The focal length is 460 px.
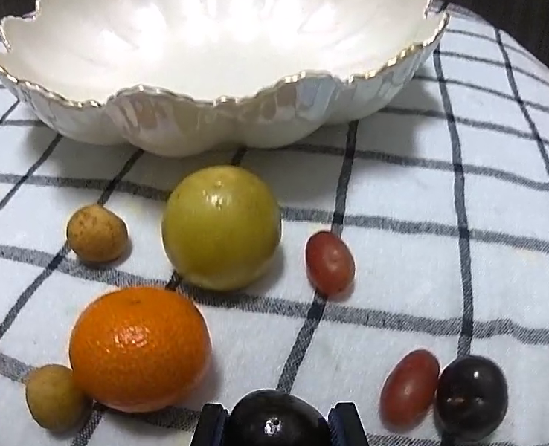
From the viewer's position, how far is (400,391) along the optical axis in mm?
140

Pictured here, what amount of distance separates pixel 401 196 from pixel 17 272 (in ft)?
0.623

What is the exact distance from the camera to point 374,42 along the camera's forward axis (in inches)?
11.89

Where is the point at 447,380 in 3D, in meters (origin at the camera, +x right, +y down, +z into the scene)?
(0.057, 0.051, 0.137)

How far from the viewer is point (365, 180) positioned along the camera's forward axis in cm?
23.4

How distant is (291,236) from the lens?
0.207 m

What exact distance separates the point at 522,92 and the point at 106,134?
296 mm

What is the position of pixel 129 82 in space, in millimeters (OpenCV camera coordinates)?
(-99, -100, 299)

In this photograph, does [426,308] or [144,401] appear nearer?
[144,401]

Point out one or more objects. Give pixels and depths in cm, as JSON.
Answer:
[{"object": "dark grape", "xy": [277, 436], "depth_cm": 10.1}, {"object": "green-yellow fruit", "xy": [222, 226], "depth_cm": 16.3}]

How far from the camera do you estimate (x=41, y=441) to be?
0.136 meters

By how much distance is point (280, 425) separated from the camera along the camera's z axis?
0.339 ft

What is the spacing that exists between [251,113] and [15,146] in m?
0.173

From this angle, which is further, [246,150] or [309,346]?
[246,150]

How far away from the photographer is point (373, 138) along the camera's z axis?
0.261m

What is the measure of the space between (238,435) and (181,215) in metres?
0.087

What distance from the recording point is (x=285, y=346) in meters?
0.166

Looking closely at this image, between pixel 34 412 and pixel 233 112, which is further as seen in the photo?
pixel 233 112
